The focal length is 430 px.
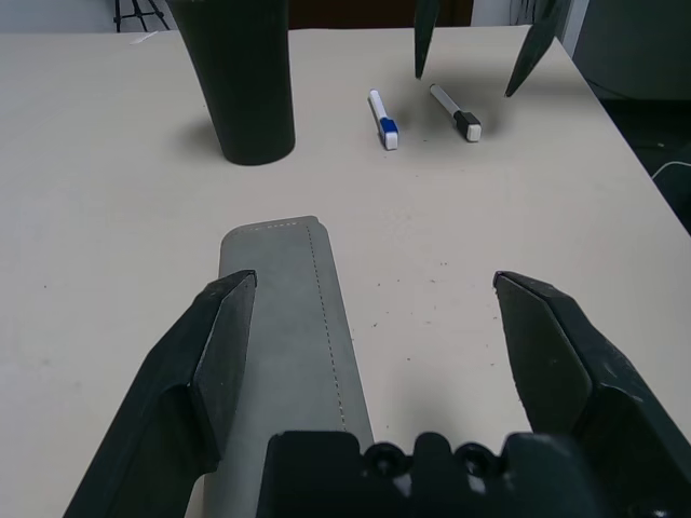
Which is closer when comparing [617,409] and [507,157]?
[617,409]

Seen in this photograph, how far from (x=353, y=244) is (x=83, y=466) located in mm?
165

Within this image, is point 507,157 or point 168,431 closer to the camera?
point 168,431

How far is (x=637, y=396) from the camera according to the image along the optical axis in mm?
71

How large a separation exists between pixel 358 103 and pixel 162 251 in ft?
0.802

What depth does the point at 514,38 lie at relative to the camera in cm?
53.5

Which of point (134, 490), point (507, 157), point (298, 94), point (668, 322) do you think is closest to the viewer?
point (134, 490)

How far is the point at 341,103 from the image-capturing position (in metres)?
0.411

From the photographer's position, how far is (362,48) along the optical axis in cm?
54.1

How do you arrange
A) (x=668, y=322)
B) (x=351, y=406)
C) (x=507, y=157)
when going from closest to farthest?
(x=351, y=406) < (x=668, y=322) < (x=507, y=157)

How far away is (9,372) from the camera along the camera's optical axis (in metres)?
0.198

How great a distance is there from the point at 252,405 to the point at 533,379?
0.097m

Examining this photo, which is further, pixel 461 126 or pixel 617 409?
pixel 461 126

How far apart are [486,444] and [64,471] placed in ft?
0.531

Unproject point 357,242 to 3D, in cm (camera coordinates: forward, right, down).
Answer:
(25.5, 0.7, -1.1)

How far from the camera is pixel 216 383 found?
0.295 ft

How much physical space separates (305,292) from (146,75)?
45.6cm

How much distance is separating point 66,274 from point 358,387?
19.3 centimetres

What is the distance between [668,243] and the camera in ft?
0.782

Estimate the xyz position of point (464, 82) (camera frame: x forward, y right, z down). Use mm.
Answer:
(434, 121, -183)

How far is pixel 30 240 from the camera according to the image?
0.274 meters

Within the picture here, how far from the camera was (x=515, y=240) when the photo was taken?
0.813 feet

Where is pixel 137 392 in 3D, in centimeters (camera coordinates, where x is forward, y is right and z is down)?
(7.6, -3.7, 2.4)
